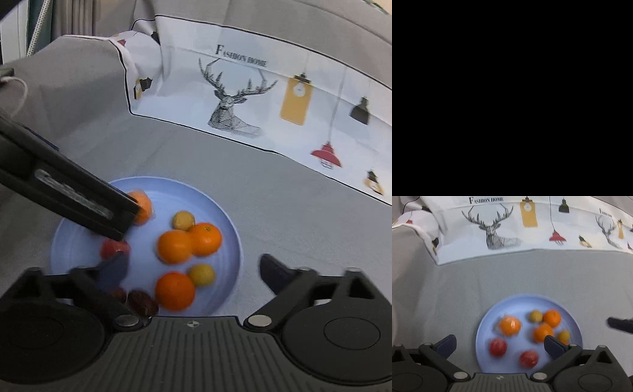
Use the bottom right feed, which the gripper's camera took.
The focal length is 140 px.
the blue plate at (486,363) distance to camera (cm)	19.9
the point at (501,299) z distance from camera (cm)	30.4
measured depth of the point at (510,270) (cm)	37.1
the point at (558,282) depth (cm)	35.4
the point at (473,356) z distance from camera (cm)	21.8
